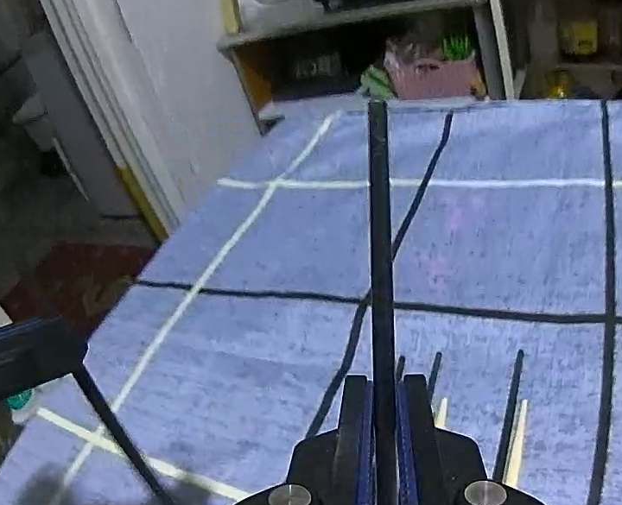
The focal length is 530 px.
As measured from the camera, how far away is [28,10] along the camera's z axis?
223.0 cm

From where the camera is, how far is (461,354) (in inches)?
12.27

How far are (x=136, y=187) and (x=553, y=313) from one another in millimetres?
1378

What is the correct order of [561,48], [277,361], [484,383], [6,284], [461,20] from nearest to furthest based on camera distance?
[484,383] → [277,361] → [461,20] → [561,48] → [6,284]

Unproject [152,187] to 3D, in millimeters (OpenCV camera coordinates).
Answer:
(-441, -178, 1426)

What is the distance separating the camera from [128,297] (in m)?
0.479

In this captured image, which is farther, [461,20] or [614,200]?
[461,20]

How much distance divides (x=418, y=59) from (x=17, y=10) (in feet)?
7.382

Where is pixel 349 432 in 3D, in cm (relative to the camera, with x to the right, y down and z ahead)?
(0.7, 3.4, 9.6)

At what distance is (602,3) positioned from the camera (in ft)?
3.857

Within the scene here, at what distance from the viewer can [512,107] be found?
0.514 metres

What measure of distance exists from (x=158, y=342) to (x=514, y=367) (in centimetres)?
27.3

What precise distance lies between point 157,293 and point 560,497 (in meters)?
0.366

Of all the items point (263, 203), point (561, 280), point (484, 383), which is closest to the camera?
point (484, 383)

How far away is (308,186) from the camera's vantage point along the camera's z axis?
52.8cm

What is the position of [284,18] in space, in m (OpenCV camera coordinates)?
(-0.084, -0.632, 1.347)

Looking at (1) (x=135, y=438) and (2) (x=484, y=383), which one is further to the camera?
(1) (x=135, y=438)

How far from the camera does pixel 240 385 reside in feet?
1.155

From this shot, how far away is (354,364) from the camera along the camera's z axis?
0.335 metres

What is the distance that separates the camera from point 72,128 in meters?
1.849

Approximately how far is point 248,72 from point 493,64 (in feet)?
2.271

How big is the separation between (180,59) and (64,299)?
1116mm

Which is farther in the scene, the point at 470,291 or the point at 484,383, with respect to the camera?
the point at 470,291
